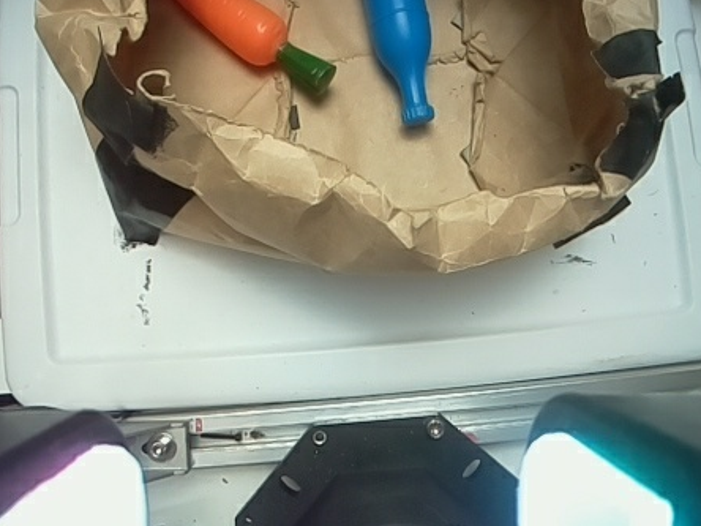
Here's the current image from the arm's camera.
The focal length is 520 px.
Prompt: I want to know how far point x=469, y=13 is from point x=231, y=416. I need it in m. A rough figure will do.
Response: About 0.27 m

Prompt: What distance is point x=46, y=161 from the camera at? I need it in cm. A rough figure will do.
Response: About 29 cm

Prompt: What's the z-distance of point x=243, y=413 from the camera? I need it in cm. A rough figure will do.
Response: About 30 cm

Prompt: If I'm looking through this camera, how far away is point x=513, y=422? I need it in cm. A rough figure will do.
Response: About 30 cm

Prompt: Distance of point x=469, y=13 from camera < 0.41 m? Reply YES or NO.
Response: YES

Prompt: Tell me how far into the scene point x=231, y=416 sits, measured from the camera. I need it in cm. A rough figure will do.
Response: About 30 cm

